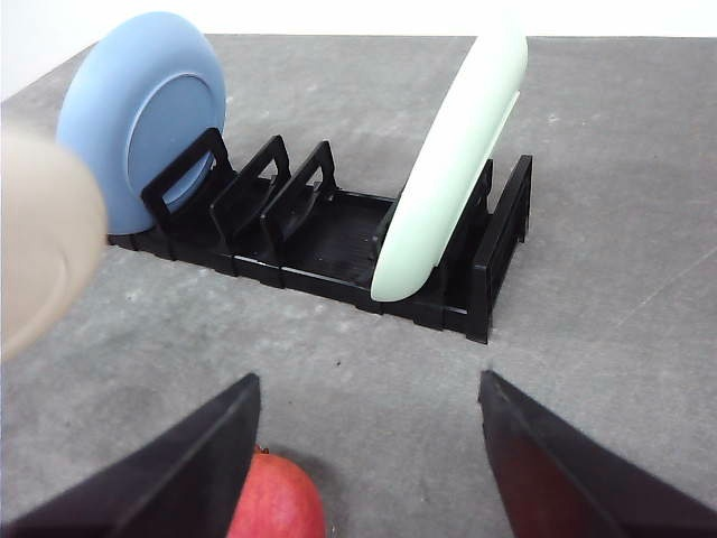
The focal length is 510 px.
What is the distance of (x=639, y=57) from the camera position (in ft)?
1.886

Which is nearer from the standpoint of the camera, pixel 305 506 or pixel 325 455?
pixel 305 506

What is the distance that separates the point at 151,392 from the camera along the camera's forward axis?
1.235 feet

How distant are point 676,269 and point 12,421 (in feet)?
1.654

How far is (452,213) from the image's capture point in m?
0.276

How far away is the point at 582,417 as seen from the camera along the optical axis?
31.0cm

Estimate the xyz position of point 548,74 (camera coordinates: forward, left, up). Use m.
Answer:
(0.584, -0.207, 0.221)

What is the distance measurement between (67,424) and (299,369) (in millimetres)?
173

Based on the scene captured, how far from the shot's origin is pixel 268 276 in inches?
16.71

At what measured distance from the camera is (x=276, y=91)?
67.6cm

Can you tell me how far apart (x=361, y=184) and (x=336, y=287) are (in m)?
0.149

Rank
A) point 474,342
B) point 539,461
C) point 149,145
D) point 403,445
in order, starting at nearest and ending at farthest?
point 539,461, point 403,445, point 474,342, point 149,145

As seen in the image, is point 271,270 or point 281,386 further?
point 271,270

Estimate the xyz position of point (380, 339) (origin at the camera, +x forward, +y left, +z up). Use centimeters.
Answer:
(37.6, -0.9, -5.3)

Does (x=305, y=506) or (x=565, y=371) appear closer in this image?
(x=305, y=506)

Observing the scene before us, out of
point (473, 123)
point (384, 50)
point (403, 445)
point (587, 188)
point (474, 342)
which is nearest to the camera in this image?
point (473, 123)

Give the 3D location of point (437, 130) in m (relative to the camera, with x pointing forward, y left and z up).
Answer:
(0.243, -0.033, 0.066)

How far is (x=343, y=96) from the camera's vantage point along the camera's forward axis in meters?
0.635

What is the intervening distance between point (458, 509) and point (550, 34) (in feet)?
1.939

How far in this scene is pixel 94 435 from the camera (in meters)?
0.360

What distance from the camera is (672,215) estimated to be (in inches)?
16.07

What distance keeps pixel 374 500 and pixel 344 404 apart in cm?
6.7

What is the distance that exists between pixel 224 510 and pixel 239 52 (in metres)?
0.798
